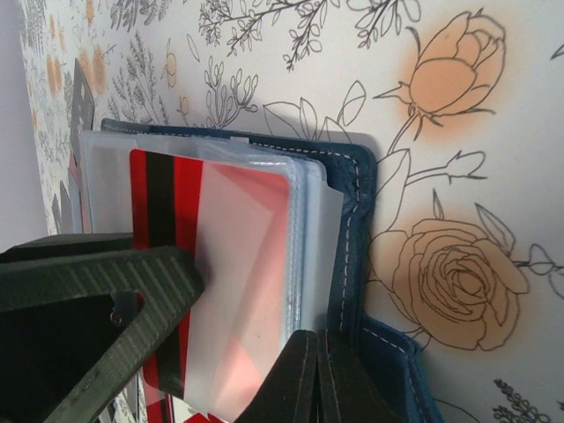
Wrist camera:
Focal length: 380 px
- Which is closest to the camera between pixel (452, 184) and pixel (137, 280)?
(1) pixel (137, 280) (2) pixel (452, 184)
- (2)
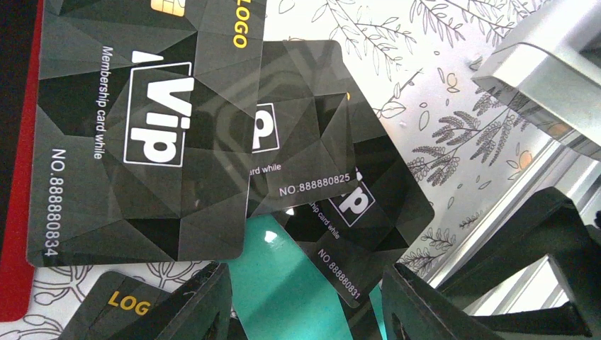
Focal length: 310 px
- Which is closest to the camera between pixel (144, 232) and pixel (582, 286)?
(1) pixel (144, 232) (2) pixel (582, 286)
- (1)
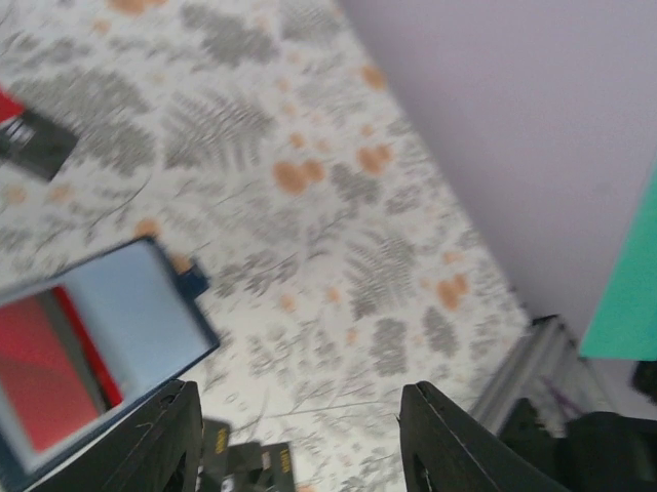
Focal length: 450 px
- Which is closest to the camera between pixel (363, 150) and pixel (262, 292)?
(1) pixel (363, 150) (2) pixel (262, 292)
- (2)
